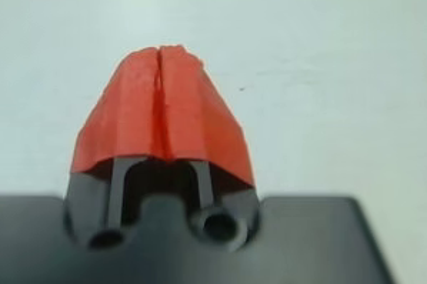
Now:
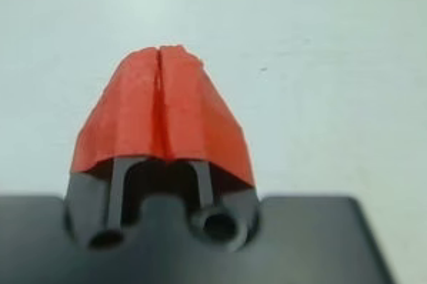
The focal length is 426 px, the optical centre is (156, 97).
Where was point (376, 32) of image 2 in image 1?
[357, 51]
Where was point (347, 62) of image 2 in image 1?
[329, 80]
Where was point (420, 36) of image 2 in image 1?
[400, 55]
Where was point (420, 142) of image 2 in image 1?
[397, 161]
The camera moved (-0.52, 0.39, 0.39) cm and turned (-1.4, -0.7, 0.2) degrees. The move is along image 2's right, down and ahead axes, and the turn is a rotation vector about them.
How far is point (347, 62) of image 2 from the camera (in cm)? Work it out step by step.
Match in image 1: (329, 80)
Lens distortion: small
Without the rotation = (329, 80) rotated by (1.4, 0.7, -0.2) degrees = (335, 69)
Parallax in x = 335 - 347 = -12 px
Pixels from centre = 335 - 156 = 179 px
Depth = (focal length * move right - pixels from centre * move ahead) / parallax = (426 * (-0.52) - 179 * 0.39) / (-12) = (-221.52 - 69.81) / (-12) = -291.33 / (-12) = 24.3 cm
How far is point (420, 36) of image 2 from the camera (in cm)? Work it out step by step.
Match in image 1: (400, 55)
Lens distortion: small
Without the rotation = (400, 55) rotated by (1.4, 0.7, -0.2) degrees = (407, 43)
Parallax in x = 407 - 420 = -13 px
Pixels from centre = 407 - 156 = 251 px
Depth = (focal length * move right - pixels from centre * move ahead) / parallax = (426 * (-0.52) - 251 * 0.39) / (-13) = (-221.52 - 97.89) / (-13) = -319.41 / (-13) = 24.6 cm
